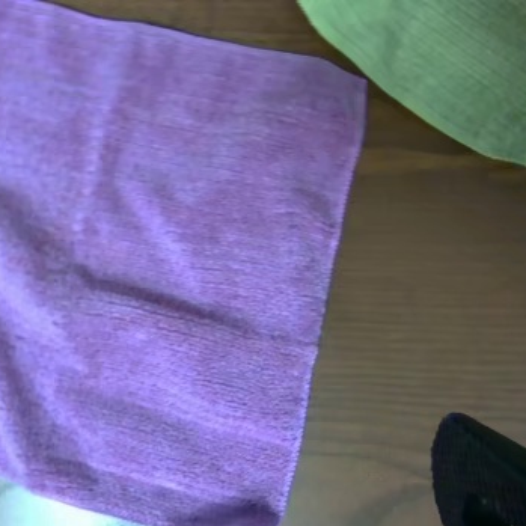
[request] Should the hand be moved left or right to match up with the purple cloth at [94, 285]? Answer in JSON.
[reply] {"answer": "left"}
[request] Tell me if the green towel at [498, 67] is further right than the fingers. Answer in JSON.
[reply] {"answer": true}
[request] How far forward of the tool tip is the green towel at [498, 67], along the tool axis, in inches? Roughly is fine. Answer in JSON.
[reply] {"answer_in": 9}
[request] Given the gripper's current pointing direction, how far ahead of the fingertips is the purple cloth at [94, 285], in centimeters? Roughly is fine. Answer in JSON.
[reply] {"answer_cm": 20}
